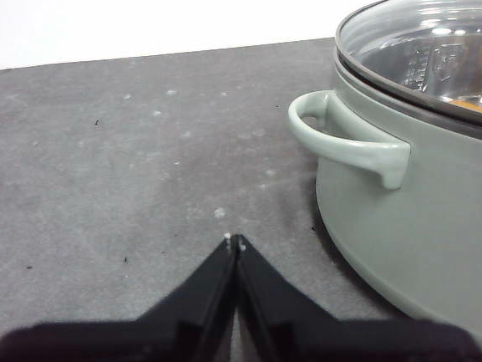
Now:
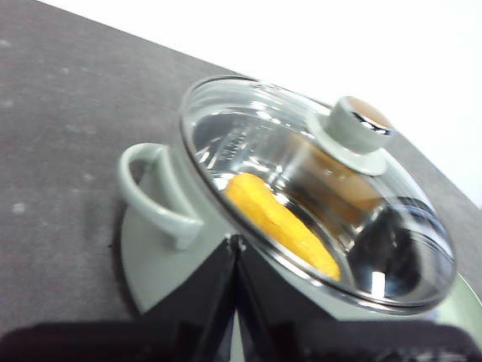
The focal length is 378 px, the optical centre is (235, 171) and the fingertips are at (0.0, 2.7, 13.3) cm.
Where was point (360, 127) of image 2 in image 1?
out of view
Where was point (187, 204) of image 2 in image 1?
[381, 132]
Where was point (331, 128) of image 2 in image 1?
out of view
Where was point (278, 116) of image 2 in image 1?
[461, 25]
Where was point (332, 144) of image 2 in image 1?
out of view
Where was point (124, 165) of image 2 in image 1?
[292, 112]
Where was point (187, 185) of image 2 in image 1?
[372, 112]
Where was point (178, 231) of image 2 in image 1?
[380, 162]
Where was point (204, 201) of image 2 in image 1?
[403, 118]
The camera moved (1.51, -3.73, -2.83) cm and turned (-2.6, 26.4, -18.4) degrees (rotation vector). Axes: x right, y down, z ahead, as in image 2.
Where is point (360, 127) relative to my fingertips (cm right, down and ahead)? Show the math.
Match in image 1: out of view, so can't triangulate
Depth ~ 25.3 cm
Right of the camera = (x - centre x) * depth / focal length = (360 - 235) * 25.3 / 378 = 8.4 cm
Down from the camera = (y - centre y) * depth / focal length = (127 - 171) * 25.3 / 378 = -2.9 cm
Offset = (right, down, depth) - fingertips = (8.4, -2.9, 25.3) - (0.0, 2.7, 13.3) = (8.4, -5.6, 12.0) cm
Is that point where the fingertips would close? no
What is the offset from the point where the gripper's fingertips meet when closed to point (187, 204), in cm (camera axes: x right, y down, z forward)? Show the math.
Match in image 1: (381, 132)
Lens distortion: small
Corrected for the turn = (381, 132) rotated by (2.6, -26.4, 18.4) degrees = (210, 136)
Parallax in y = 136 - 204 = -68 px
Pixels from centre = 136 - 171 = -35 px
Depth = (focal length * move down - pixels from centre * move ahead) / parallax = (378 * (-3.73) - (-35) * (-2.83)) / (-68) = (-1409.94 - 99.05) / (-68) = -1508.99 / (-68) = 22.2 cm
Right of the camera = (x - centre x) * depth / focal length = (187 - 235) * 22.2 / 378 = -2.8 cm
Down from the camera = (y - centre y) * depth / focal length = (204 - 171) * 22.2 / 378 = 1.9 cm
Offset = (right, down, depth) - fingertips = (-2.8, 1.9, 22.2) - (0.0, 2.7, 13.3) = (-2.8, -0.8, 8.9) cm
Is that point where the fingertips would close? no
